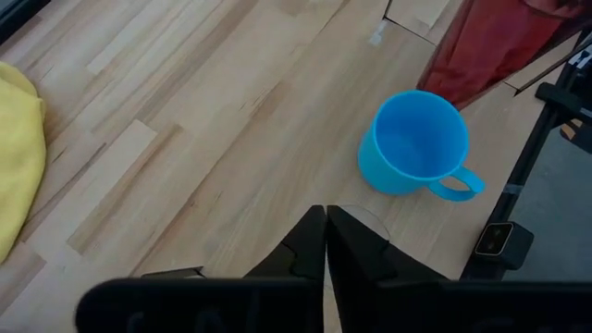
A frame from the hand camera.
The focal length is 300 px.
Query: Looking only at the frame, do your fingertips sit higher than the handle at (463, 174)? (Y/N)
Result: N.
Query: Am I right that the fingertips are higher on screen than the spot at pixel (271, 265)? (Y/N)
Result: Y.
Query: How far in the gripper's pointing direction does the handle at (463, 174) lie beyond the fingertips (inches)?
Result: 6.3 inches.
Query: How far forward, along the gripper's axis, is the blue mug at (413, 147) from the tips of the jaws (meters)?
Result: 0.235 meters.
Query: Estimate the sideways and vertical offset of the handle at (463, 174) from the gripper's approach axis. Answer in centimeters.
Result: Right by 14.2 centimeters, down by 4.3 centimeters.
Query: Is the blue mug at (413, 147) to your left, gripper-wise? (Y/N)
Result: N.
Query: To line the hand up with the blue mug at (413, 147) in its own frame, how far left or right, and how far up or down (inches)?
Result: Right by 4.8 inches, down by 1.5 inches.
